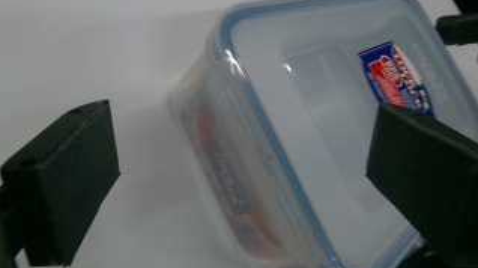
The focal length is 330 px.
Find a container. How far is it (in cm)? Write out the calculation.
Position in the image: (308, 57)
Edge pixels: (259, 4), (403, 257)
Size in the image = √((403 − 259)² + (257 − 4)²) = 291 px
Actual size ≈ 12.1 cm
Distance = focal length × actual size / size in the image = 330 × 12.1 / 291 = 13.7 cm
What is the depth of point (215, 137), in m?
0.150
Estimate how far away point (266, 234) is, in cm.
14.5
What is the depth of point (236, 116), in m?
0.123
